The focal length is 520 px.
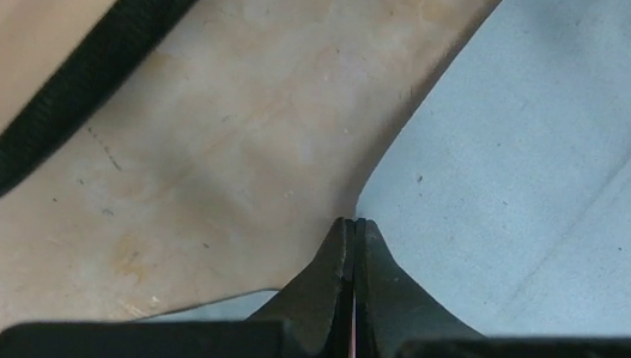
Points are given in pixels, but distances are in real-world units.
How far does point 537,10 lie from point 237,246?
0.389ft

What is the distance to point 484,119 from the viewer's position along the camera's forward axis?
15.9 centimetres

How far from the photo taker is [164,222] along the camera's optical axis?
0.161 m

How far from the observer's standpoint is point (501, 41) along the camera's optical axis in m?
0.156

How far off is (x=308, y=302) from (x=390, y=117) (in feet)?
0.281

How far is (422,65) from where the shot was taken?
6.22 inches

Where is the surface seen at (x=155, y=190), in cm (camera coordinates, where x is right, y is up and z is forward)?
(-4.8, -0.3, 16.0)

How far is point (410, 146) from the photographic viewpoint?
15.9 cm

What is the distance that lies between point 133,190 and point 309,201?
53 mm

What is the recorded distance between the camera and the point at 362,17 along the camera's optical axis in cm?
15.6

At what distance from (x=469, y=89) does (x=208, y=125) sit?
0.081 metres

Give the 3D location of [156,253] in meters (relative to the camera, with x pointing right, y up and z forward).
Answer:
(-0.048, -0.022, 0.162)

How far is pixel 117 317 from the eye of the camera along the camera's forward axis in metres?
0.164

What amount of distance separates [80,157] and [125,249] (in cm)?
3.0

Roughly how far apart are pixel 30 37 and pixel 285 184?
0.276 feet

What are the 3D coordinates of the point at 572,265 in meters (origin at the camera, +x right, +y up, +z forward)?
(0.085, -0.029, 0.166)

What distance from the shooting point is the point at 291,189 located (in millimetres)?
161

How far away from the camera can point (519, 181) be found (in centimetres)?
16.1
